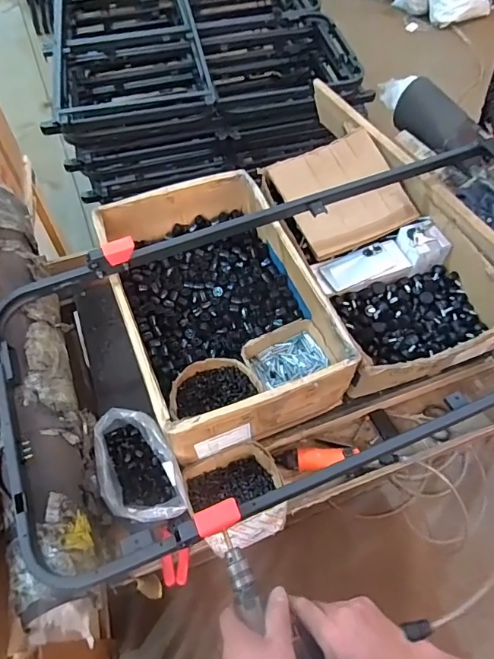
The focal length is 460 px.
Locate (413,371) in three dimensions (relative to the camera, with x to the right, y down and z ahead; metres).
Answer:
(0.299, 0.076, 0.832)

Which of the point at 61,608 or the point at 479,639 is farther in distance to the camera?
the point at 479,639

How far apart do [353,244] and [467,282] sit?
24.6cm

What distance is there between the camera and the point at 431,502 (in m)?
1.433

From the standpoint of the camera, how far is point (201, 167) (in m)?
1.688

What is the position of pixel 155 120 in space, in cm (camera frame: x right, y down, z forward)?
(-30.4, -69.2, 153.7)

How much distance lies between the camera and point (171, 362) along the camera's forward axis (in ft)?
3.046

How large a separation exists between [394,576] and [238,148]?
1409 millimetres

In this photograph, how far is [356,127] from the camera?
1.113 m

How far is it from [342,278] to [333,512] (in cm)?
77.0

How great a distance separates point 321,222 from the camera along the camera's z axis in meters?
1.006

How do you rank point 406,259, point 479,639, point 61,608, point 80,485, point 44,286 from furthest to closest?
point 479,639 > point 406,259 > point 44,286 > point 80,485 > point 61,608

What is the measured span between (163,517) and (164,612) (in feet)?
2.494

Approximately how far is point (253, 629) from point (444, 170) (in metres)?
0.966

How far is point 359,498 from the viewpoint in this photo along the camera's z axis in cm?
140.9

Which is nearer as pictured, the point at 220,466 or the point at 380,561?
the point at 220,466

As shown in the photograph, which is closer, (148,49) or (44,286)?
(44,286)

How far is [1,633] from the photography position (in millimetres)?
688

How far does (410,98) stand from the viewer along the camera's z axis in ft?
3.849

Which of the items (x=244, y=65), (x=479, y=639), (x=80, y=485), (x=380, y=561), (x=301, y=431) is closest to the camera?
(x=80, y=485)

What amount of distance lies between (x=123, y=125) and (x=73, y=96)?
27.7 cm

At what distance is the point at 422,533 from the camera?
1273 millimetres

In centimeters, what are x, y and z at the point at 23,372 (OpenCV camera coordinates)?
(-35.7, 6.8, 73.8)
